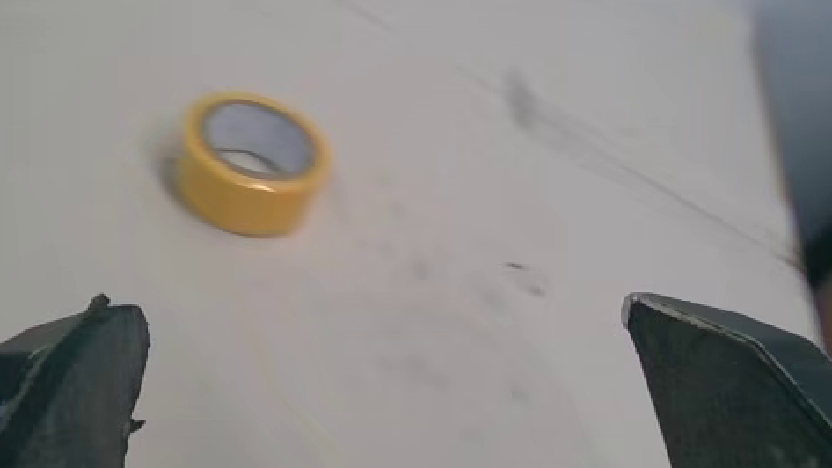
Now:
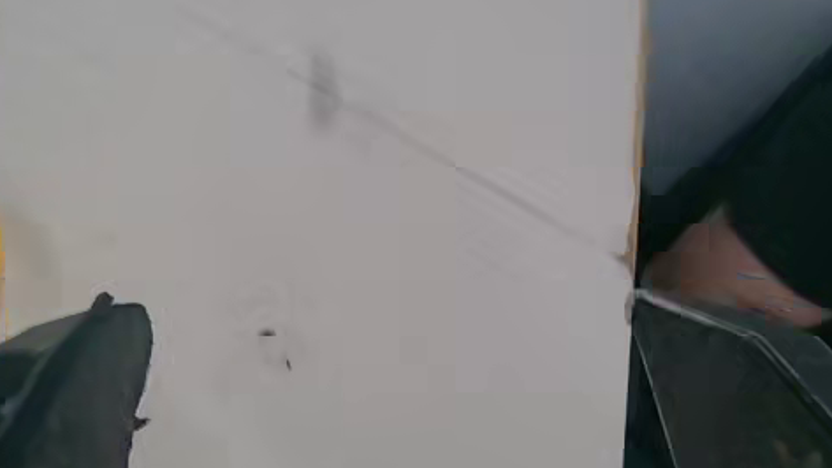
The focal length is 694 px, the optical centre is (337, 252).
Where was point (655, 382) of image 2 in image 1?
on the gripper
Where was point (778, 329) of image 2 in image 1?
on the gripper
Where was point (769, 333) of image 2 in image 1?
on the gripper
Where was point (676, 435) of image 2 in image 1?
on the gripper
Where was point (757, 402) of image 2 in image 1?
on the gripper
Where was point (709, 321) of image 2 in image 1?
on the gripper
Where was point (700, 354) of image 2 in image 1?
on the gripper
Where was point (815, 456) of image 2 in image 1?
on the gripper
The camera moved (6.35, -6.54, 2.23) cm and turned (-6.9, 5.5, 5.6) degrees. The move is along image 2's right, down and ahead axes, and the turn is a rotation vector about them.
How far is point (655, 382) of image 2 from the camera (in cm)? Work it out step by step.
In image 1: it moves with the camera, so can't triangulate
Estimated depth ≈ 9.5 cm
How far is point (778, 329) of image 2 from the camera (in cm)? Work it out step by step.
In image 1: it moves with the camera, so can't triangulate
Estimated depth ≈ 7.5 cm
